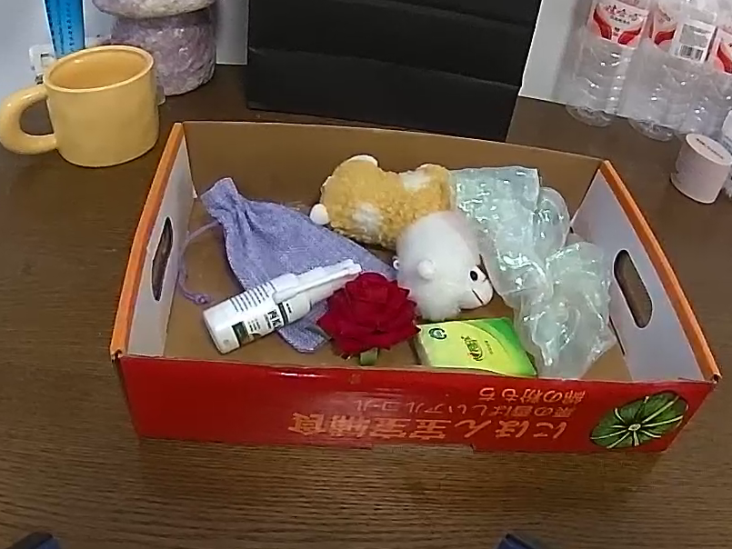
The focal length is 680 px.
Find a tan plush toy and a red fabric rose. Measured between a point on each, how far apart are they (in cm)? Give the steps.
Tan plush toy: at (365, 203), depth ≈ 44.8 cm
Red fabric rose: at (369, 314), depth ≈ 40.5 cm
Offset across the image ≈ 8.0 cm
Depth offset = 44.8 − 40.5 = 4.3 cm
Straight-line distance = √(offset across the image² + depth offset²) = √(8.0² + 4.3²) = 9.1 cm
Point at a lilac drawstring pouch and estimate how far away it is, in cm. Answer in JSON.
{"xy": [274, 239], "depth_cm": 45.7}
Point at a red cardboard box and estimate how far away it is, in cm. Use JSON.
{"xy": [264, 391], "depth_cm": 33.5}
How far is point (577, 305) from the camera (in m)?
0.398
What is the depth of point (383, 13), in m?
0.530
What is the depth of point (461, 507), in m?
0.357
